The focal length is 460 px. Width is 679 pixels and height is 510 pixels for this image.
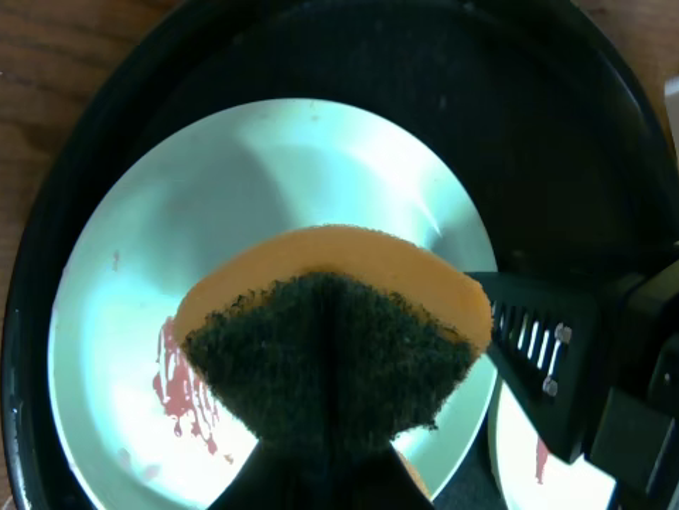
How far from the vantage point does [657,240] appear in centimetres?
29.5

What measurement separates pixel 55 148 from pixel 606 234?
0.943ft

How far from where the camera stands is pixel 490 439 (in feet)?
0.746

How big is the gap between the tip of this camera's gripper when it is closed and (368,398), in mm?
30

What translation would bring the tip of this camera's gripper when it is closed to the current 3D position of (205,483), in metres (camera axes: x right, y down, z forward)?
(-0.048, 0.056, 0.082)

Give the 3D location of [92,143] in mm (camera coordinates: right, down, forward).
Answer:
(-83, -37, 151)

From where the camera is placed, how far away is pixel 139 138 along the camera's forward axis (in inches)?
6.49

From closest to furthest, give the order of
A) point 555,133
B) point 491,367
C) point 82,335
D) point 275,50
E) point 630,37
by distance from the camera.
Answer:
point 82,335, point 275,50, point 491,367, point 555,133, point 630,37

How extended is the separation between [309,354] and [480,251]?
0.160 metres

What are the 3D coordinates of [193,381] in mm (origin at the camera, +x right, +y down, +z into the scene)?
(-57, 49, 175)

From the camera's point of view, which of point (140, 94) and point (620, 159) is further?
point (620, 159)

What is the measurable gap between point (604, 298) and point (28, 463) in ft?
0.616

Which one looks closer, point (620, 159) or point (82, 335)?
point (82, 335)

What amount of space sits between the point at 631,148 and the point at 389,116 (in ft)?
0.542

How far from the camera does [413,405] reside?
0.069 metres

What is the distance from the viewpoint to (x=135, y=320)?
0.543 ft

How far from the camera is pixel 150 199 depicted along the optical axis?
0.163 meters

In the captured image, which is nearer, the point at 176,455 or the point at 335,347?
the point at 335,347

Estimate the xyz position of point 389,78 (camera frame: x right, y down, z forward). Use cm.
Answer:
(2.3, -8.0, 21.0)

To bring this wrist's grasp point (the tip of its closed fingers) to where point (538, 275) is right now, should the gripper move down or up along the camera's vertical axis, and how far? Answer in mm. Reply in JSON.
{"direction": "up", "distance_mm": 27}

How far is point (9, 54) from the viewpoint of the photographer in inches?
5.91

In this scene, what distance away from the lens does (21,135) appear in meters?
0.152

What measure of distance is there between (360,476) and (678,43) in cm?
37.9

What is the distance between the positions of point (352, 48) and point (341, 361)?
0.554ft

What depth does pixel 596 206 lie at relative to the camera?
274 mm

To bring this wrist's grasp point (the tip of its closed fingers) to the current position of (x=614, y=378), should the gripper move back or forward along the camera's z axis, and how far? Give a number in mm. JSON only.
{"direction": "forward", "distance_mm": 40}

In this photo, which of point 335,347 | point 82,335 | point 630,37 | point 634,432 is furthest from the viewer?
point 630,37
